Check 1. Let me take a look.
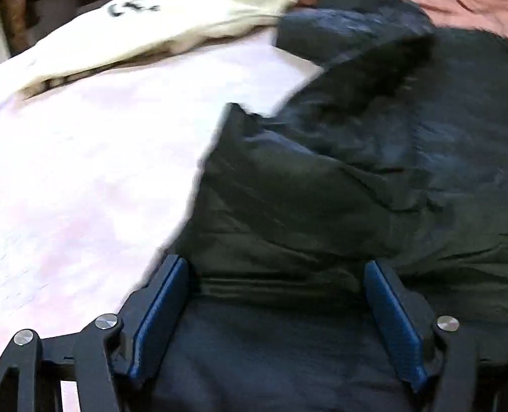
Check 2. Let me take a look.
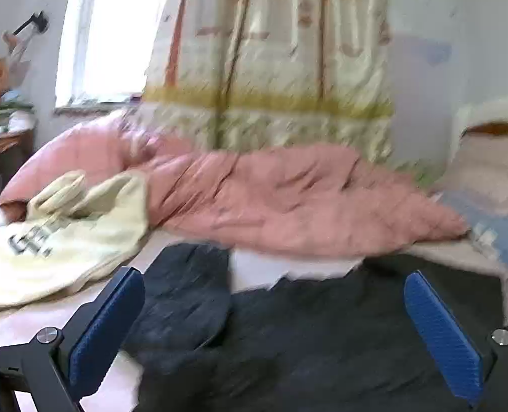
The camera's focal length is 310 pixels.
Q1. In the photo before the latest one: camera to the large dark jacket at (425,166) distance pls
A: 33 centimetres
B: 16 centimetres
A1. B

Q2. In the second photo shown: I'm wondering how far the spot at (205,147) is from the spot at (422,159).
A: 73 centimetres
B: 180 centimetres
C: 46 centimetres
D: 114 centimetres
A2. D

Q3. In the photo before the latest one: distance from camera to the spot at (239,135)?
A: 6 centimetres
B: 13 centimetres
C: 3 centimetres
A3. B

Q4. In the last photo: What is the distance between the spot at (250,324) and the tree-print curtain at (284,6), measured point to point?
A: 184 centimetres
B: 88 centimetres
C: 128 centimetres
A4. C

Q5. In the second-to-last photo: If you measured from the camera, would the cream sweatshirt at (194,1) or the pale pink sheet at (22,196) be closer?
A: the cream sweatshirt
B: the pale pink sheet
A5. B

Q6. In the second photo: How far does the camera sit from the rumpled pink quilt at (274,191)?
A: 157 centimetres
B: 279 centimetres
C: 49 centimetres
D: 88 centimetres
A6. D

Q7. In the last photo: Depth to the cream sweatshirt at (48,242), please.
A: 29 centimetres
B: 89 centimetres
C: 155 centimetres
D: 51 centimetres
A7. D

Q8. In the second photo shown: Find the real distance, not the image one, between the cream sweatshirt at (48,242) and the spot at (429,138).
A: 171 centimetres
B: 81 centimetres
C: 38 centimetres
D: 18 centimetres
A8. A

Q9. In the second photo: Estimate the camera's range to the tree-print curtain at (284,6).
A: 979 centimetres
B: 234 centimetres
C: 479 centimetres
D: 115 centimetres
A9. D

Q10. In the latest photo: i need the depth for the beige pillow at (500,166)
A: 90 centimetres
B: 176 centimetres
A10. A

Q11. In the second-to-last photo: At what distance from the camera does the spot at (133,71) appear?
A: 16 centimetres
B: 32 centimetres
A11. B

